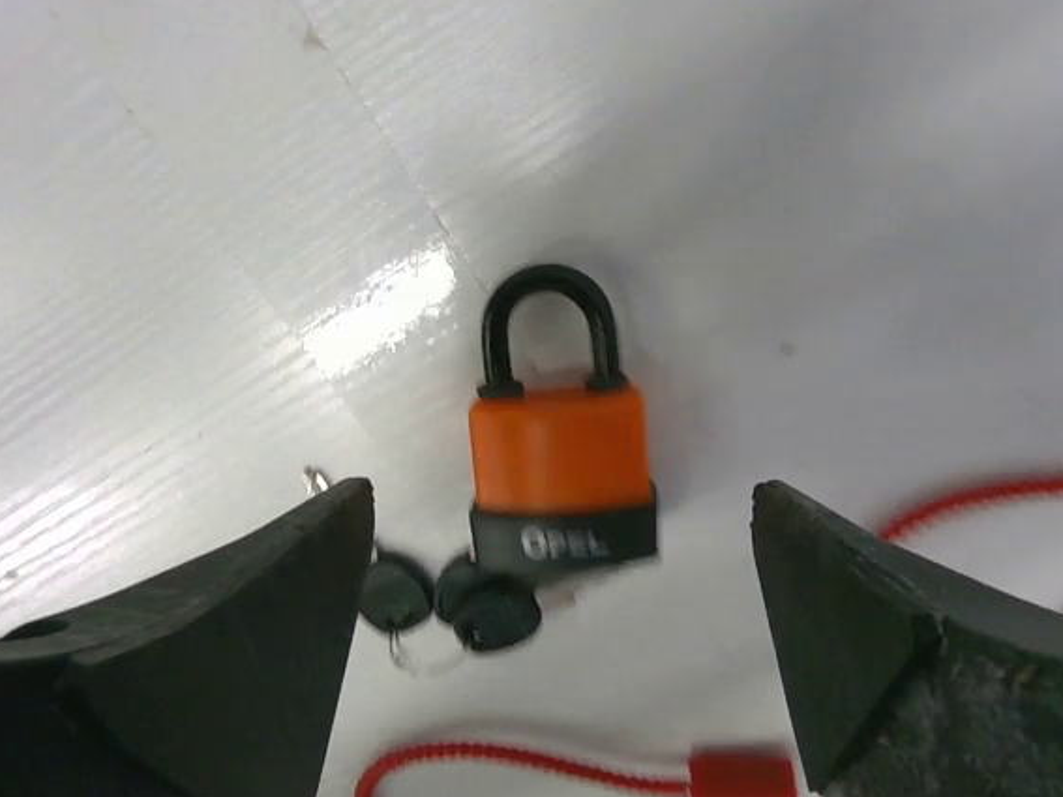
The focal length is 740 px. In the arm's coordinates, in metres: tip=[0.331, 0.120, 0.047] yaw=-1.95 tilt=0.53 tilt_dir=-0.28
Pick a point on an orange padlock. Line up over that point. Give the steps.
Orange padlock: at (559, 451)
Going straight down, the gripper lands at: (567, 458)
Error right in the image ≈ -0.002 m
Error up in the image ≈ 0.002 m
Image right, in the arm's axes = (cos(yaw), sin(yaw)) = (cos(-1.95), sin(-1.95)) = (-0.370, -0.929)
Image up, in the arm's axes = (-sin(yaw), cos(yaw)) = (0.929, -0.370)
Move = error right * image right + error up * image up = -0.002 * (-0.370, -0.929) + 0.002 * (0.929, -0.370) = (0.003, 0.001) m
Goal = tip + move = (0.331, 0.120) + (0.003, 0.001) = (0.334, 0.121) m
Length of the move = sqrt(0.003^2 + 0.001^2) = 0.003 m
Lined up to begin with (within 0.02 m)? 0.003 < 0.02, so yes
